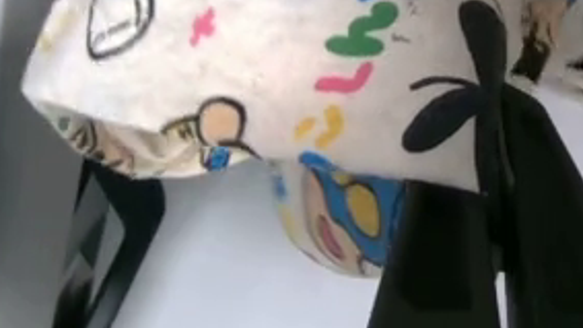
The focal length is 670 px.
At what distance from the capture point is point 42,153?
44.7 cm

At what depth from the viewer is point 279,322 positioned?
0.723m

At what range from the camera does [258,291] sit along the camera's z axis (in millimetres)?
713

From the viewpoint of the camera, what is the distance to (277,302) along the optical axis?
718 mm

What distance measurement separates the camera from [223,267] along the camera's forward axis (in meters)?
0.703

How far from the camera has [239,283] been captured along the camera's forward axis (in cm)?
70.9

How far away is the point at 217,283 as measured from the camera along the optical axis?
707mm
